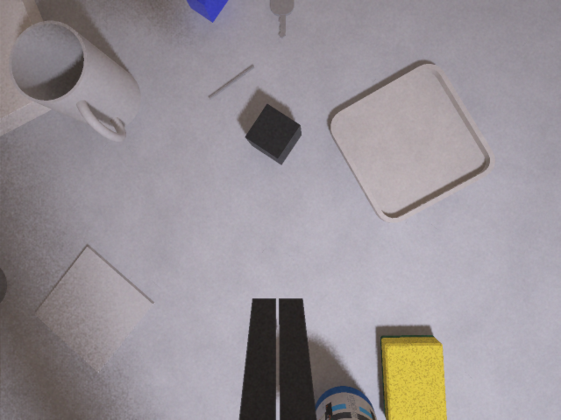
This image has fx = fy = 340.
Question: how far away is the tile at (94, 308) from the camera in this shot
Use cm. A rough figure will do. Format: JSON
Answer: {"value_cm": 41}

Question: How far apart, point to point, are the tile at (94, 308) and the sponge at (413, 377)? Use cm. A rough figure will do. Format: JSON
Answer: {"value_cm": 38}

Question: Measure the block at (273, 134) to pixel (425, 341), straight line. Use cm. A rough figure will do. Format: JSON
Answer: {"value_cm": 27}

Question: What depth does the camera see the key at (282, 11) at? Use cm. A rough figure will do. Format: JSON
Answer: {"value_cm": 40}

